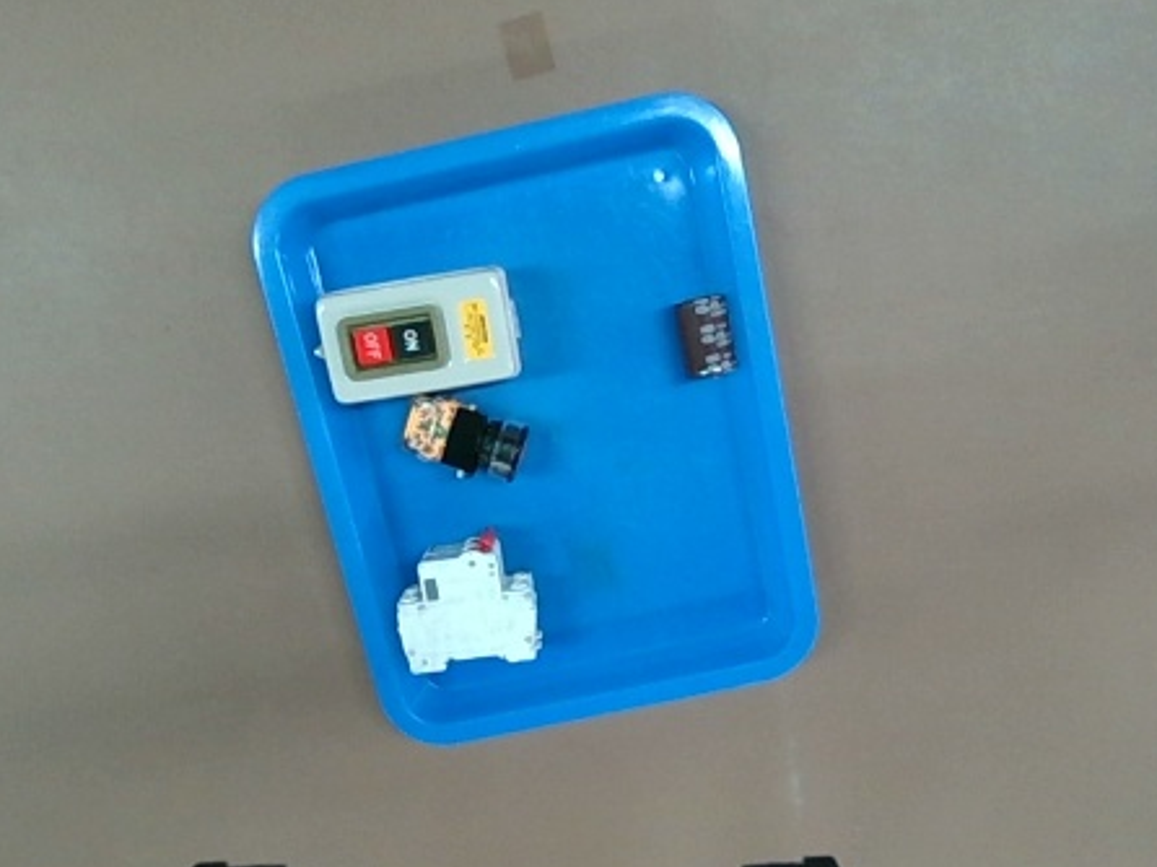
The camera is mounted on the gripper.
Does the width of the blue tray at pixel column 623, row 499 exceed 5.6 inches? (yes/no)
Yes.
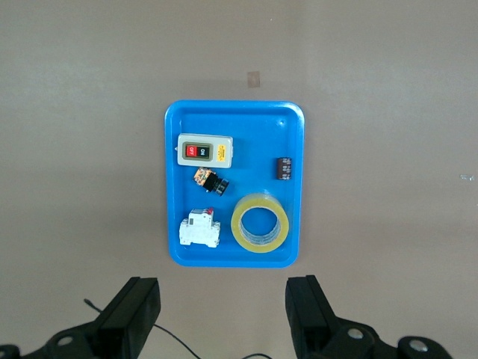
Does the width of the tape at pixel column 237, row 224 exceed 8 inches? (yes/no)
No.
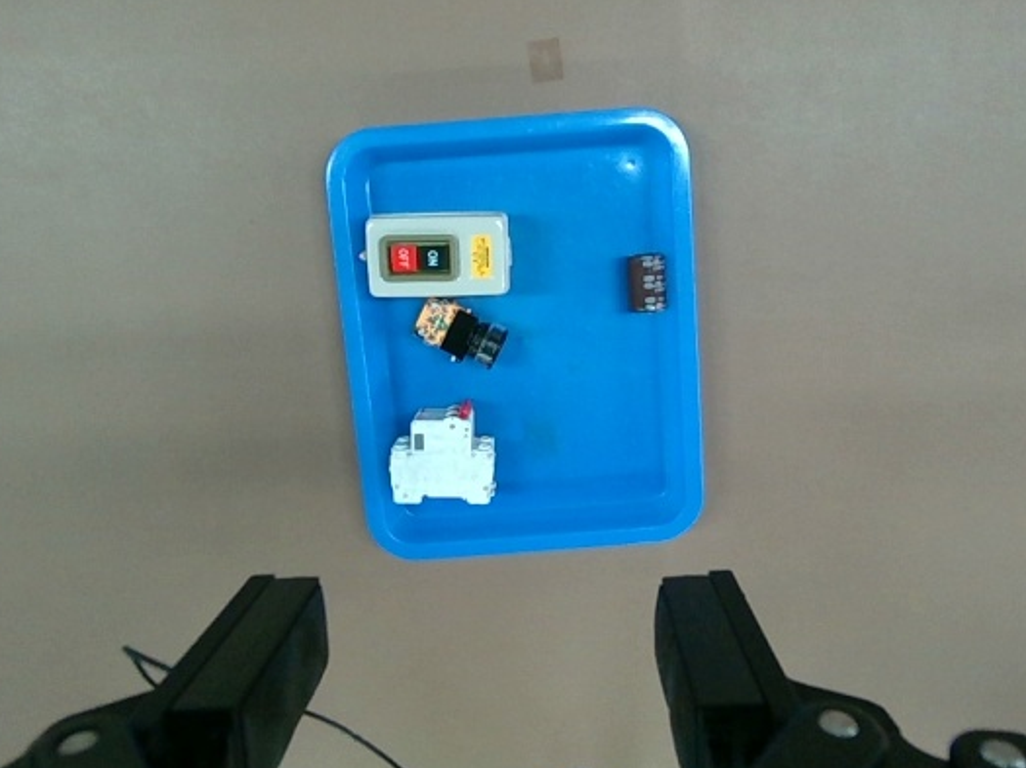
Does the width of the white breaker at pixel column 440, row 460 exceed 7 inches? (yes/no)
No.
